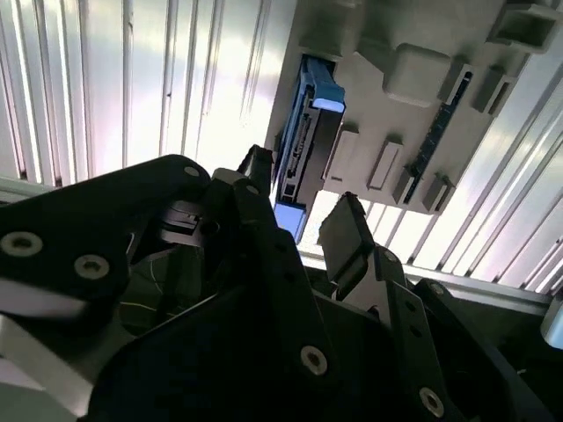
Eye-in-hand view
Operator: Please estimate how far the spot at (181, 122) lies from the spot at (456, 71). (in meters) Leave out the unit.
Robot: 0.27
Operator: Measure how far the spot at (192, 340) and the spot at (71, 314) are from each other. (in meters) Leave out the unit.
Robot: 0.02
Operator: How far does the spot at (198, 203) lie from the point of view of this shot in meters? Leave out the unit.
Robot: 0.10
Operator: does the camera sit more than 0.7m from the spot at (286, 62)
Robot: No
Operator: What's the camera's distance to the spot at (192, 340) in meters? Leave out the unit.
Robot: 0.07
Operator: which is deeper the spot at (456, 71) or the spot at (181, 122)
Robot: spot at (181, 122)
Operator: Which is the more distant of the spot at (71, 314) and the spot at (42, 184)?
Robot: spot at (42, 184)
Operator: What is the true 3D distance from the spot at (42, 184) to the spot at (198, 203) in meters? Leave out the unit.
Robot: 0.40
